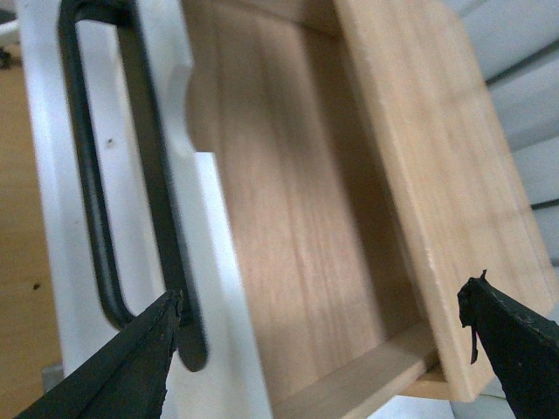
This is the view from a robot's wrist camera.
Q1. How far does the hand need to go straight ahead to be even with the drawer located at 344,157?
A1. 22.6 centimetres

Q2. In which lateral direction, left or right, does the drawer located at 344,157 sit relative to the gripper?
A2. Right

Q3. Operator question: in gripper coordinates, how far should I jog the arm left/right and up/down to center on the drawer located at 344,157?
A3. 5.0 centimetres to the right, 4.5 centimetres down

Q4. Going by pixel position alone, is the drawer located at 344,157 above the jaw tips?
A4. Yes

